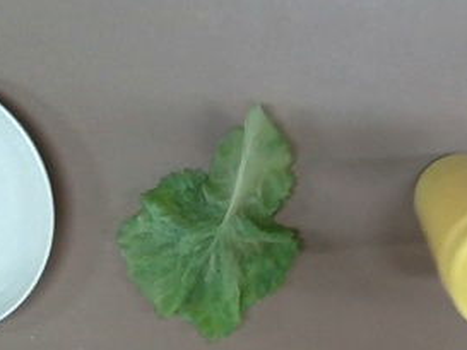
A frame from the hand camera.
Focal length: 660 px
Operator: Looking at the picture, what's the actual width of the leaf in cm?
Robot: 14.0
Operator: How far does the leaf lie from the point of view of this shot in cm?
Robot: 46.6
